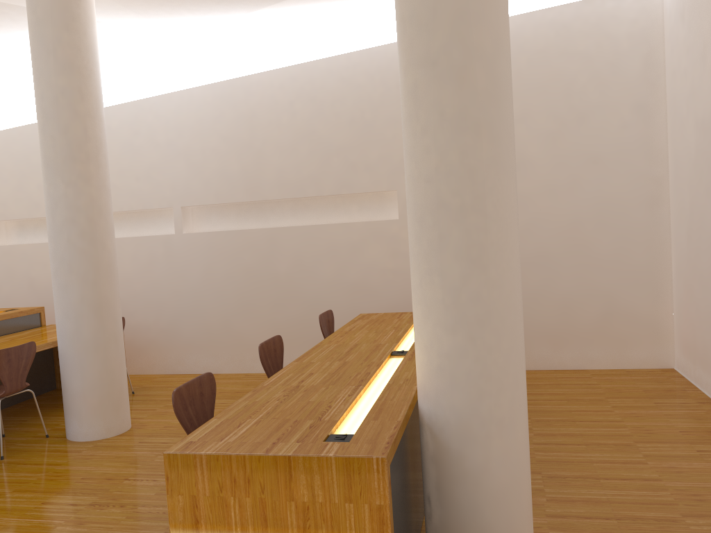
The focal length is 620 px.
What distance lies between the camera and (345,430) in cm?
223

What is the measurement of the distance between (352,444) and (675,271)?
3958 millimetres

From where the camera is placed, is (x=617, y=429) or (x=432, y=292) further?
(x=617, y=429)

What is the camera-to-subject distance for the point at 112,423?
166 inches

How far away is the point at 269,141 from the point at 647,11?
3361 mm

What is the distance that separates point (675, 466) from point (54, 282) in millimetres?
3914

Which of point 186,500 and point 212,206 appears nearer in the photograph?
point 186,500

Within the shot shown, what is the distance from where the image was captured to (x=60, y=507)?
10.3ft

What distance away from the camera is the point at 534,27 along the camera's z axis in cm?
514

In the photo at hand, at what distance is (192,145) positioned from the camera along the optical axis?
588 centimetres

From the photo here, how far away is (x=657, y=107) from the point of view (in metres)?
4.98

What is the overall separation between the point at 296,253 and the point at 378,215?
845mm

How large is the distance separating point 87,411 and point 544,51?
448 centimetres

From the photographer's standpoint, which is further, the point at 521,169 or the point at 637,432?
the point at 521,169

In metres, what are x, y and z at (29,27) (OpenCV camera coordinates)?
(-2.16, -1.58, 4.07)

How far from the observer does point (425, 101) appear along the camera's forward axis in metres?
2.23

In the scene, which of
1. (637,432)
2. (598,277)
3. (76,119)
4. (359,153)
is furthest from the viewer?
(359,153)

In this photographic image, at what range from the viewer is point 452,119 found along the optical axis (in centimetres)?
219

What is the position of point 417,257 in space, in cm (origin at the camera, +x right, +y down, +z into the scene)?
(24, -4, 233)

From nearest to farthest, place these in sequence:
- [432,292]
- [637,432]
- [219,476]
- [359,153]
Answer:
[219,476] → [432,292] → [637,432] → [359,153]

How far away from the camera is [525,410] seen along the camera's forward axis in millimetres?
2353

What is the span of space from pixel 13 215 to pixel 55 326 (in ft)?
4.99

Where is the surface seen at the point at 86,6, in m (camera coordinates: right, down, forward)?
(-1.80, -1.74, 4.13)
